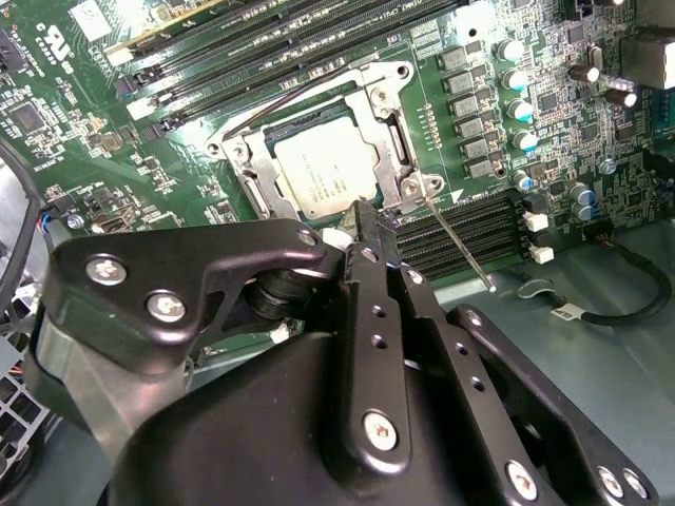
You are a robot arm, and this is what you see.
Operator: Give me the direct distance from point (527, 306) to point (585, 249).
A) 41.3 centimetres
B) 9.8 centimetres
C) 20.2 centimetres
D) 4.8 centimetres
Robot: D
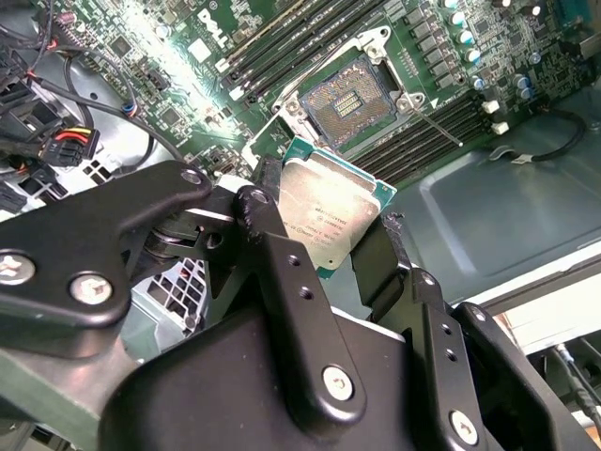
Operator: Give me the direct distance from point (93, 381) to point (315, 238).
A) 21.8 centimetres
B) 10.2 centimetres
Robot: B
